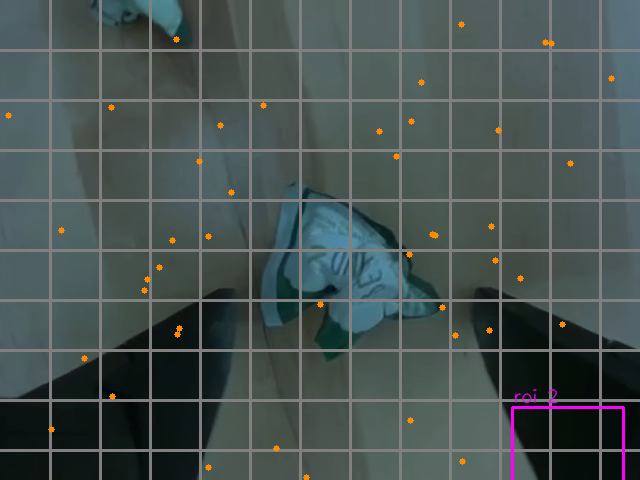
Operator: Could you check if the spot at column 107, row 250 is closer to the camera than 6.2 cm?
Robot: no
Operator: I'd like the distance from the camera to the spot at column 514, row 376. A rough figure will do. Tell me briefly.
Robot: Approximately 9 cm.
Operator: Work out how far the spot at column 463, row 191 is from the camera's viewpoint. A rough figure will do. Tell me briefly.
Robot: Depth: 11 cm.
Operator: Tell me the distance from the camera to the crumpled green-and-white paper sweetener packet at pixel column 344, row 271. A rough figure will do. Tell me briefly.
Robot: Roughly 10 cm from the viewpoint.
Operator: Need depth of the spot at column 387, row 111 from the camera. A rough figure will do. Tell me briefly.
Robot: It's about 10 cm away.
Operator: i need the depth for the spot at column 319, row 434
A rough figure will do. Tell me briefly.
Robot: It's about 11 cm away.
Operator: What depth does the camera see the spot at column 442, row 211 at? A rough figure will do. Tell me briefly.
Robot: 11 cm or so.
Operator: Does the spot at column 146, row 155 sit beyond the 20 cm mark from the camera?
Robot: no
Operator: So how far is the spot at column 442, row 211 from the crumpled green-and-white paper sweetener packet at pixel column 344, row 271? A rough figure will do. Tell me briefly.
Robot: roughly 3 cm
